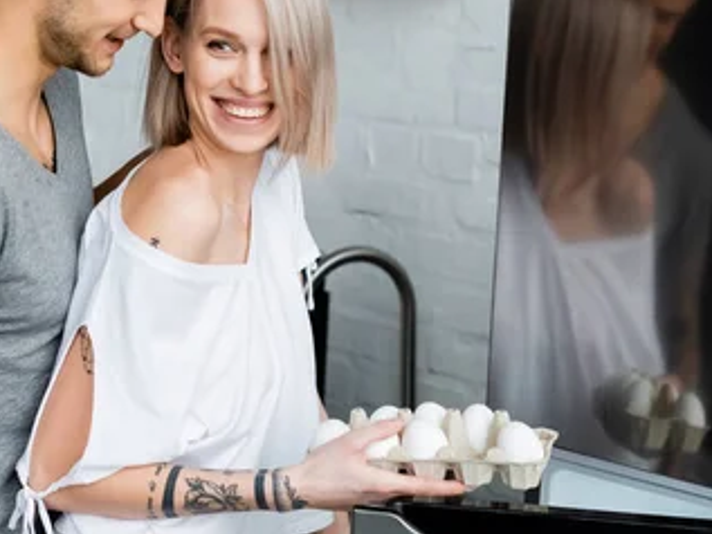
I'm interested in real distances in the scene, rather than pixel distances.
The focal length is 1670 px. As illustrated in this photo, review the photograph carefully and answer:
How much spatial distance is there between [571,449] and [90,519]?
0.43 m

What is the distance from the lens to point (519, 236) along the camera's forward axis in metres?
1.47

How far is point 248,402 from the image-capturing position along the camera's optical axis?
1.46 m

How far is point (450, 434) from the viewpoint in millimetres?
1349

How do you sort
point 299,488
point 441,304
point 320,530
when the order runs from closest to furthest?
1. point 299,488
2. point 320,530
3. point 441,304

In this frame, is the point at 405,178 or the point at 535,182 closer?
the point at 535,182

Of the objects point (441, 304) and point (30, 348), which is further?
point (441, 304)

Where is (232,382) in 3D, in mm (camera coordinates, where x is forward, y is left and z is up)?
(1438, 107, -100)

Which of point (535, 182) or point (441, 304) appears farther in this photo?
point (441, 304)

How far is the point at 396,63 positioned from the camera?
2352 mm

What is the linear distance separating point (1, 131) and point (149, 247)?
0.52 feet

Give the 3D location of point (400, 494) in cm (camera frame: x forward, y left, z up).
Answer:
(130, -3, -18)

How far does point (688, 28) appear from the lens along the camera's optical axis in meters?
1.35

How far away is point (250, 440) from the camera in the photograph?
58.1 inches

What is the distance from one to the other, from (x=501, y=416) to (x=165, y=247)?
12.4 inches

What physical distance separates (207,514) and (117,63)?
56.1 inches

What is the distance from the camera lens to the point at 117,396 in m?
1.39

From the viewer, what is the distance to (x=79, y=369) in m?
1.41

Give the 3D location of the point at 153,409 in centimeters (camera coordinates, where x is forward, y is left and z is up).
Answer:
(139, 17, -12)

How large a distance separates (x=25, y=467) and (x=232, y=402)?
20 centimetres

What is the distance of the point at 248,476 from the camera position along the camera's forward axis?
1.39 metres

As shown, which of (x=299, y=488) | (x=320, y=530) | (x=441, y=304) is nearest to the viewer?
(x=299, y=488)

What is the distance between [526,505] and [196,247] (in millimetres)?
364
